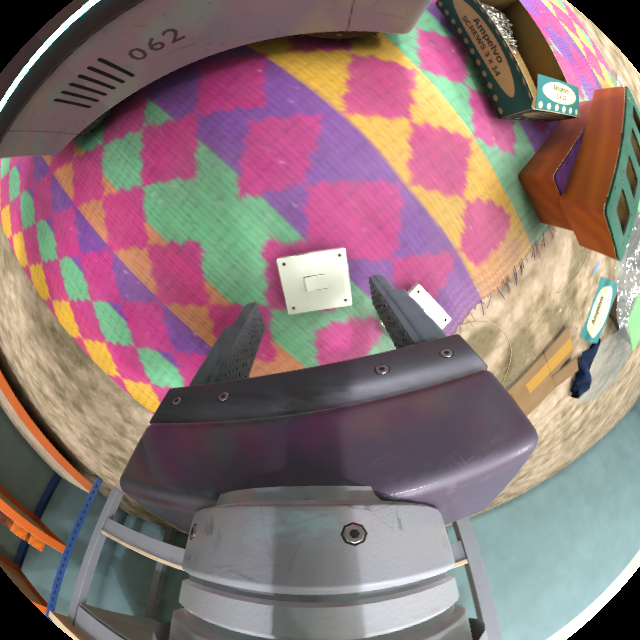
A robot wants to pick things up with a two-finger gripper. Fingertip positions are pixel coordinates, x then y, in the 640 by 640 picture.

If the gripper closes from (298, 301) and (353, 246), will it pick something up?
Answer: No

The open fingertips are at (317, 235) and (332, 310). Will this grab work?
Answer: Yes

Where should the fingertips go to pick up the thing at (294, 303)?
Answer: [[273, 283], [357, 269]]

